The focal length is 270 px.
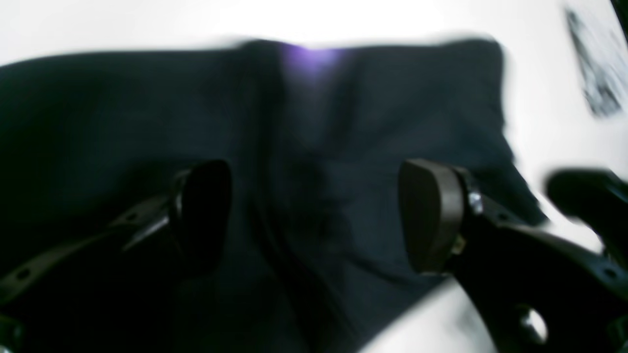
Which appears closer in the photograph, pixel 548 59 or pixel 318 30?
pixel 318 30

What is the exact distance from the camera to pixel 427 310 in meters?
0.188

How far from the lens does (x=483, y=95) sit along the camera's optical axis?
242 mm

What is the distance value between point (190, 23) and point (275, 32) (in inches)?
1.87

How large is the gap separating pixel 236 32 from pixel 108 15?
60 millimetres

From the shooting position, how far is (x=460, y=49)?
0.778ft

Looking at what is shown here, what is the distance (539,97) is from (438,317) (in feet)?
0.872

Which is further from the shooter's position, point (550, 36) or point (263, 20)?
point (550, 36)

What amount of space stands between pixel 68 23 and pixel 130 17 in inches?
1.00

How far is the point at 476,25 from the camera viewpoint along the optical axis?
25.5 centimetres

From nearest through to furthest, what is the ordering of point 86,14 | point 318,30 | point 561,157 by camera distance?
point 86,14
point 318,30
point 561,157

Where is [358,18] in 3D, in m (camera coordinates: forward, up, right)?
(0.191, 0.116, 0.028)

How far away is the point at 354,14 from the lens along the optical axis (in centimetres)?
19.0

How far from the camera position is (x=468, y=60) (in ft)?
0.788

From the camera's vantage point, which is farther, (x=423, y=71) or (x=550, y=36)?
(x=550, y=36)

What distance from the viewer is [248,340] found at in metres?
0.143

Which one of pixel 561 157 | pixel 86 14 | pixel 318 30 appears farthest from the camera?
pixel 561 157

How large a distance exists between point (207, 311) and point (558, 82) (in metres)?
0.424

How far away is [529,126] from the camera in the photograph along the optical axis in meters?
0.276

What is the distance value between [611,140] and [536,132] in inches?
7.09

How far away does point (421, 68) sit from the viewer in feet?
0.701

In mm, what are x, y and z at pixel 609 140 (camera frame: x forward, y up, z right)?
(351, 52, 391)

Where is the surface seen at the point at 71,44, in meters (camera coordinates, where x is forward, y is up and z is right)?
(0.119, 0.061, -0.112)
